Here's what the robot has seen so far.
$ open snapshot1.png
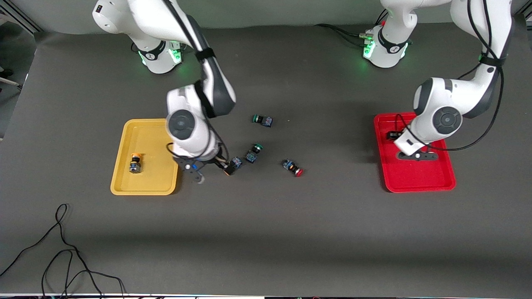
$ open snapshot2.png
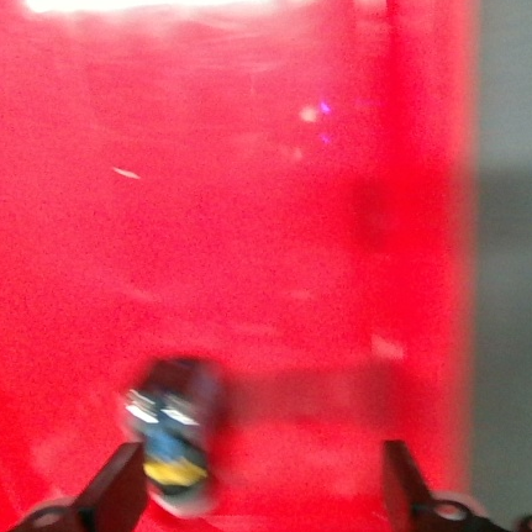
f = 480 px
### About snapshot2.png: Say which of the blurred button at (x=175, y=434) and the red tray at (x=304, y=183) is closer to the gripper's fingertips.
blurred button

